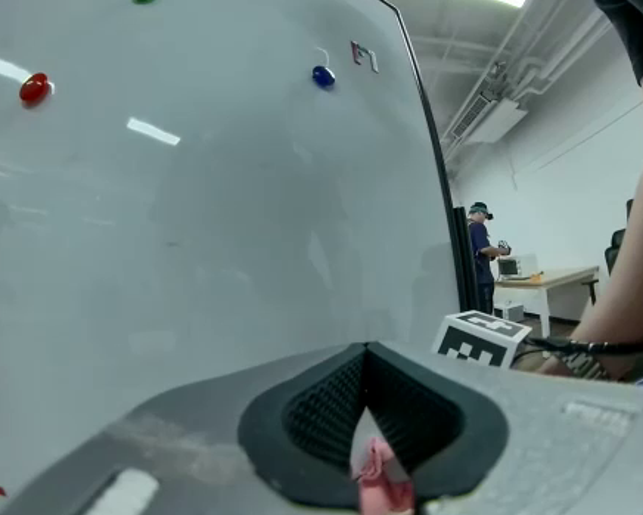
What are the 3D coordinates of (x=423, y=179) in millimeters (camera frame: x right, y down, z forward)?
(148, -113, 288)

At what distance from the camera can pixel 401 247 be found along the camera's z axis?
25.2 centimetres

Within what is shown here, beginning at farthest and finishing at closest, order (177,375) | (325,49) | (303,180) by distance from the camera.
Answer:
(325,49) > (303,180) > (177,375)

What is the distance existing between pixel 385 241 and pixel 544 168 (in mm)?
3745

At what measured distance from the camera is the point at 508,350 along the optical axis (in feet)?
0.449

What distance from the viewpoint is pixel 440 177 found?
0.307 meters

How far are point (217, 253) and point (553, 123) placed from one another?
154.58 inches

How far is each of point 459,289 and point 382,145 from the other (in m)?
0.241

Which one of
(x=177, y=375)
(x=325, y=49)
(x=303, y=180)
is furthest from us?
(x=325, y=49)

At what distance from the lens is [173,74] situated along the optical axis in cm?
15.1

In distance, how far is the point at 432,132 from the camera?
0.317 m

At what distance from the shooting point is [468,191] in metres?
3.653

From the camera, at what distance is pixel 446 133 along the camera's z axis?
284.2 centimetres

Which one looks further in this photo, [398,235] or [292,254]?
[398,235]

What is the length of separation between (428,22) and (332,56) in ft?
8.684

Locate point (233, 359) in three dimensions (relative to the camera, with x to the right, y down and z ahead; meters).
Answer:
(-0.068, 0.078, 0.164)

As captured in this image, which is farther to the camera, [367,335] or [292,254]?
[367,335]

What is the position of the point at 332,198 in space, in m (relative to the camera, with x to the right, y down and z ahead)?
(0.010, -0.059, 0.217)

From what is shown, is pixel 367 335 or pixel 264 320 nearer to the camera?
pixel 264 320

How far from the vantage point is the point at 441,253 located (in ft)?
0.940

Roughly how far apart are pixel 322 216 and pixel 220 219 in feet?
0.297

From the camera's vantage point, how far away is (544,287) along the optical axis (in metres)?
1.323

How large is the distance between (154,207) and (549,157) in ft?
12.875
